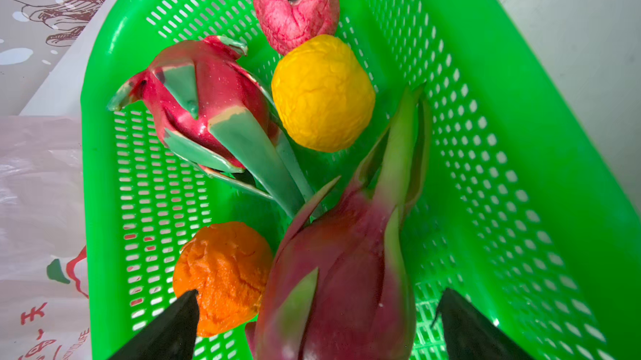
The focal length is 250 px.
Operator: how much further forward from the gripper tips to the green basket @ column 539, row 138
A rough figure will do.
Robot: 1 cm
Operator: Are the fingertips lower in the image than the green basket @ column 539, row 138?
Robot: Yes
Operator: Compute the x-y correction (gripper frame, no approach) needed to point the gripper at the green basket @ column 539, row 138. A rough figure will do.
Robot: Right: 7 cm, up: 6 cm
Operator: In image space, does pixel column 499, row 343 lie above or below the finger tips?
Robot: Below
